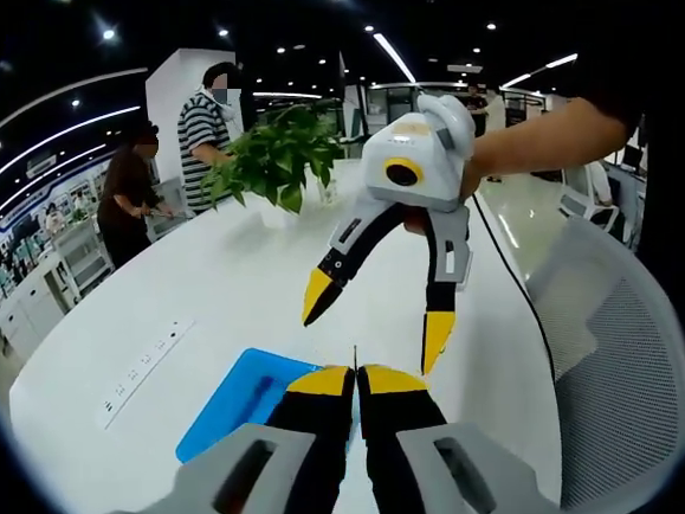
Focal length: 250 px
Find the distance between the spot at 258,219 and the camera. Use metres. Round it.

0.82 metres

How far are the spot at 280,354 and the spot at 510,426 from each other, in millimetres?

307 millimetres

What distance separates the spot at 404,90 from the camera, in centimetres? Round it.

487 centimetres

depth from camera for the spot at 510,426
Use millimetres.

176 millimetres

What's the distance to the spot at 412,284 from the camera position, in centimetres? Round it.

42 centimetres

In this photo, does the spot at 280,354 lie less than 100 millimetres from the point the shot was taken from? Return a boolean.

False

